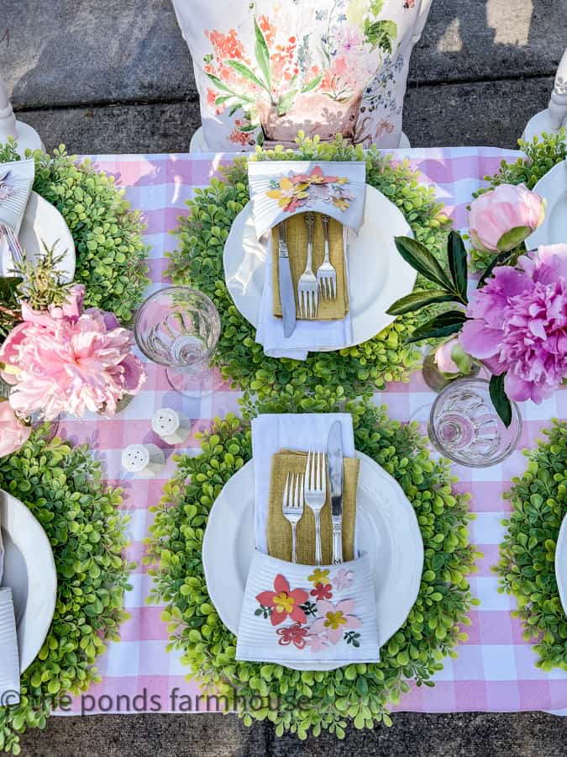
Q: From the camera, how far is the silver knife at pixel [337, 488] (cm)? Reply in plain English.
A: It's 103.7 centimetres away.
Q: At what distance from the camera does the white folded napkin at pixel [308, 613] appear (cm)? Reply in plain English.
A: The camera is 99.9 centimetres from the white folded napkin at pixel [308, 613].
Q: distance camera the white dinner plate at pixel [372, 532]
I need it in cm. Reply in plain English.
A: Approximately 105.6 centimetres.
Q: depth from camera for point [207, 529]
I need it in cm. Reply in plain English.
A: 104.2 centimetres from the camera.
